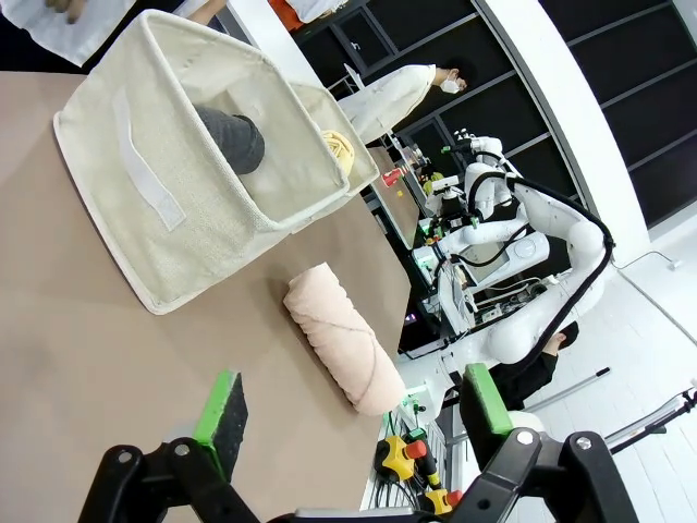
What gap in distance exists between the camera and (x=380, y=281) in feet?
2.960

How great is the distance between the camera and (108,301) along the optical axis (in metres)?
0.267

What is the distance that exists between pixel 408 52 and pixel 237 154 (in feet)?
14.676

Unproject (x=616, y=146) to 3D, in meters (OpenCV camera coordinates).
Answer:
(3.075, -1.386, 3.646)

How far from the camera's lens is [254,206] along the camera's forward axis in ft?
0.844

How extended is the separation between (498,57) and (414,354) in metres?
3.606

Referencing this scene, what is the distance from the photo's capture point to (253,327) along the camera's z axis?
1.374ft

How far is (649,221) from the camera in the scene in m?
3.783

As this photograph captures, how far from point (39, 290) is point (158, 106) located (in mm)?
155

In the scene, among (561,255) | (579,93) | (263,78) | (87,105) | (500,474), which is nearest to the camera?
(500,474)

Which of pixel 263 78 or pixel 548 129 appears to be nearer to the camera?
pixel 263 78

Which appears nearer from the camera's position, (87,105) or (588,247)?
(87,105)

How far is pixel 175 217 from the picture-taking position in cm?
27.0

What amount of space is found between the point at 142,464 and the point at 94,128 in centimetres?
28.7

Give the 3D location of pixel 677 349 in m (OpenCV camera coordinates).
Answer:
(2.667, 0.657, 2.352)

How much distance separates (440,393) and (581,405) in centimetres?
239.4

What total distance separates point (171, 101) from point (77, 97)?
0.119 m

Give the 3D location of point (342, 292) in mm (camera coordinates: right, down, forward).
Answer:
(-7, 32, 506)

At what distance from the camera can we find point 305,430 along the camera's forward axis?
0.409m

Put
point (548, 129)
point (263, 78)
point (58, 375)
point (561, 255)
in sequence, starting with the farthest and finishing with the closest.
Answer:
point (561, 255), point (548, 129), point (263, 78), point (58, 375)

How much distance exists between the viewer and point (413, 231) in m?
2.387

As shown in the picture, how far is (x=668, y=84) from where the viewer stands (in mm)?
3195

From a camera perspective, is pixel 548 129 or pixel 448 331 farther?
pixel 548 129
